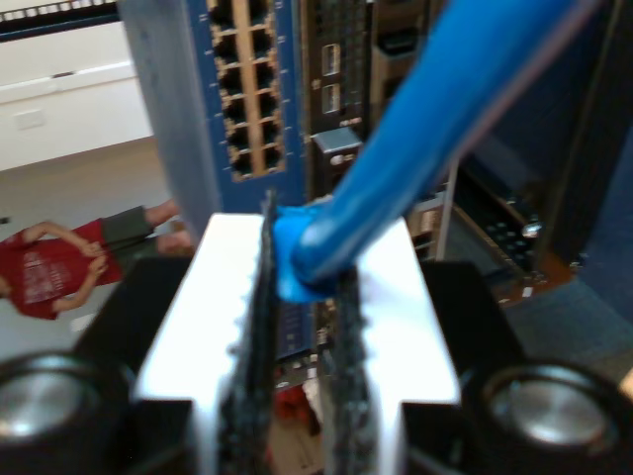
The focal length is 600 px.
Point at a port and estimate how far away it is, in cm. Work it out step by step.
Position in the image: (330, 54)
Edge pixels: (330, 45), (330, 74)
Apparent span = 74 - 45 = 29 px
Physical span: about 1.2 cm
Depth = focal length * physical span / apparent span = 600 * 1.2 / 29 = 24.8 cm
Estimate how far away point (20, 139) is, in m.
2.77
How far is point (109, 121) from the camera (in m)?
2.88
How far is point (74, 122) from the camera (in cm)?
281.8
